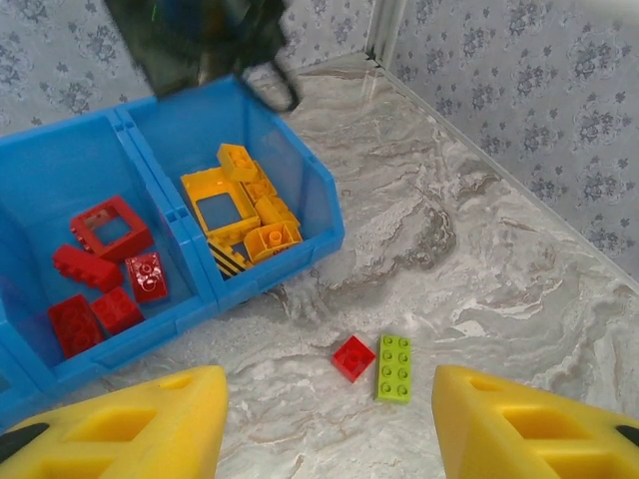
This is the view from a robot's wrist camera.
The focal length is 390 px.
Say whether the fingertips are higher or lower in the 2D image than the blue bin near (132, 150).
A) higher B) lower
B
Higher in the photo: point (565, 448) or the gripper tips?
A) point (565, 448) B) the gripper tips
B
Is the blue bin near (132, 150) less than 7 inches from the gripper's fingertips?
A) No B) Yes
A
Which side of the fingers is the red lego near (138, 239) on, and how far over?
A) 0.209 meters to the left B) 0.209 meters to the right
A
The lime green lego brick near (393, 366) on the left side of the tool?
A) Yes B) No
B
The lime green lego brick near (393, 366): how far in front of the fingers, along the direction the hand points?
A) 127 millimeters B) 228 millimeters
B
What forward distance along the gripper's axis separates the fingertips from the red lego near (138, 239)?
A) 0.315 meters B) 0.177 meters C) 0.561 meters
A
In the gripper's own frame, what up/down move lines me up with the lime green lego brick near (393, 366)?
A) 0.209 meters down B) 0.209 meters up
A
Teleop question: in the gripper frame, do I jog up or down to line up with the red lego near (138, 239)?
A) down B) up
A
